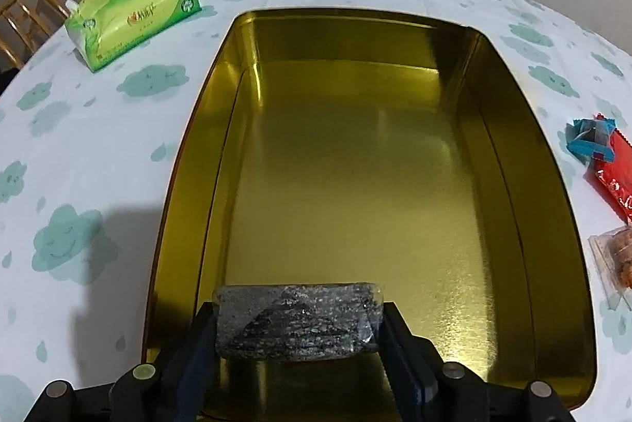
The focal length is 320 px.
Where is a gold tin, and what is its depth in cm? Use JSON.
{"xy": [554, 197], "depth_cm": 11.7}
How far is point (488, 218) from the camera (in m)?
0.16
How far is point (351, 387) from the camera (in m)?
0.13
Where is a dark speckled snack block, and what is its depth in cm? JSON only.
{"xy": [298, 327], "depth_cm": 10.4}
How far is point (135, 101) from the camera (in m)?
0.21
